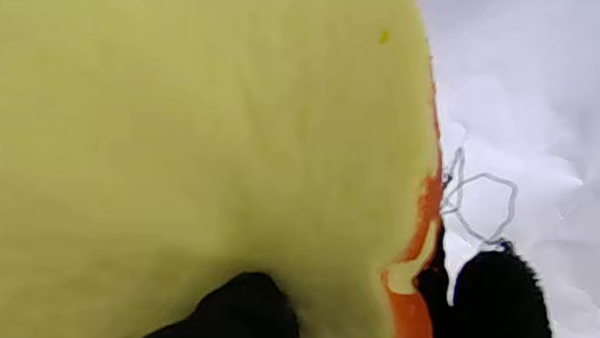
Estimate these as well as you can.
pixel (558, 120) depth (cm)	69.9
depth reading for pixel (159, 155) (cm)	10.6
estimated depth of pixel (538, 117) (cm)	70.8
pixel (254, 105) distance from viewpoint (cm)	10.7
measured distance pixel (538, 117) to pixel (159, 155) (cm)	68.4
Distance (pixel (254, 105), pixel (542, 213)) (cm)	69.2
pixel (270, 33) depth estimate (cm)	10.8
true distance pixel (270, 33) to pixel (549, 164) (cm)	68.1
